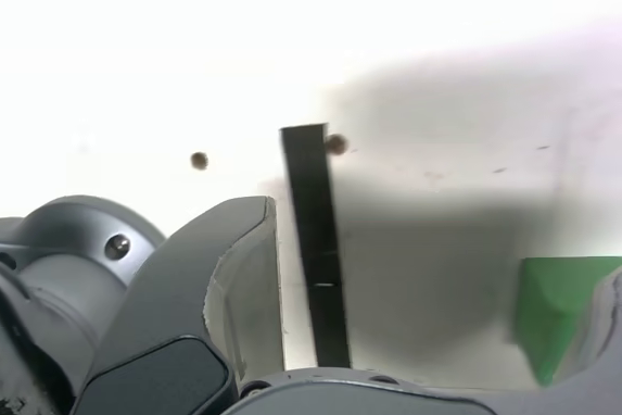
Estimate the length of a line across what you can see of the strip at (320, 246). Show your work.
Actual span ≈ 1.9 cm
Edges: (300, 249), (338, 244)
Span in pixels = sqrt((338 - 300)^2 + (249 - 244)^2) = 38 px
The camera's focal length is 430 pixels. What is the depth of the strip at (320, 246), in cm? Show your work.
Depth = focal length * actual span / span in pixels = 430 * 1.9 / 38 = 21.5 cm
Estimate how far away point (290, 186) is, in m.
0.196
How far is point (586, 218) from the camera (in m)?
0.176
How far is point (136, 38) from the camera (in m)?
0.179
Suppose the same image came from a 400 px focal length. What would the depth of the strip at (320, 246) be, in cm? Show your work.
Depth = focal length * actual span / span in pixels = 400 * 1.9 / 38 = 20.0 cm
